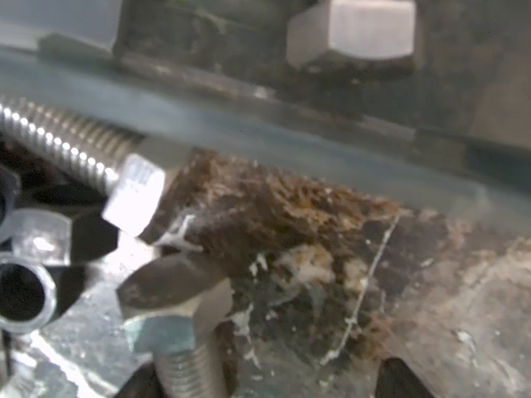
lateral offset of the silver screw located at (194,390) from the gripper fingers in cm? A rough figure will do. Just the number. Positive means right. -2
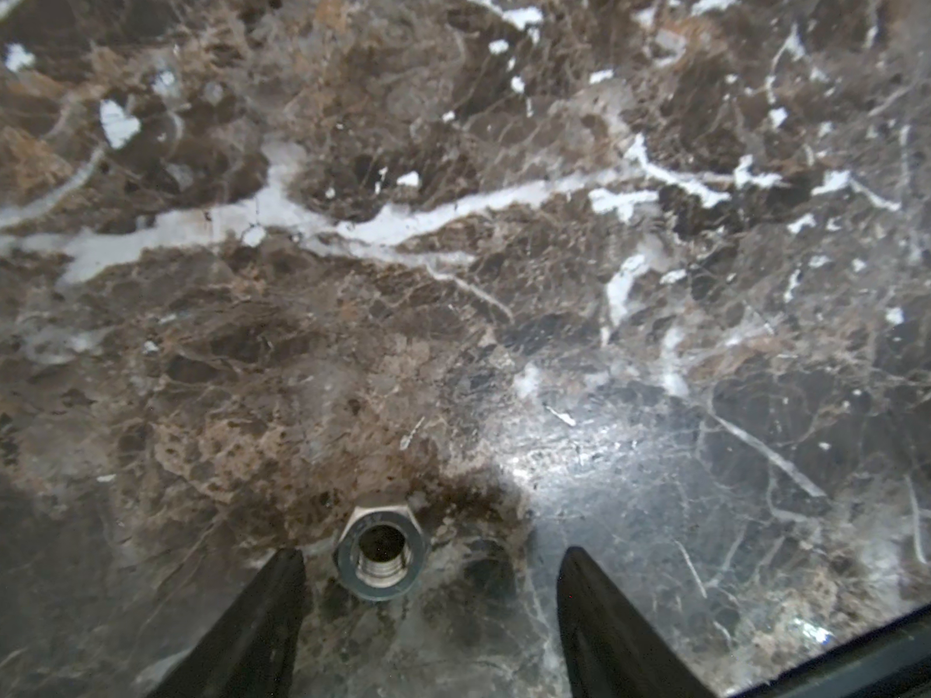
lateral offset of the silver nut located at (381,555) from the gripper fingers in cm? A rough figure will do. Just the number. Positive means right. -1
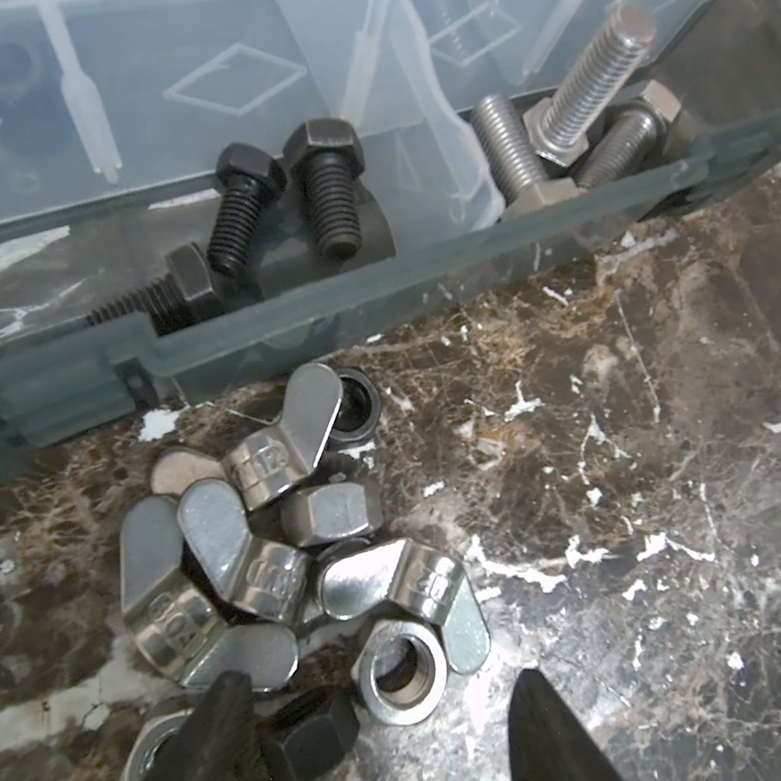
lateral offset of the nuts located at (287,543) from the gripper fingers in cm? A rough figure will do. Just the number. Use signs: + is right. -2
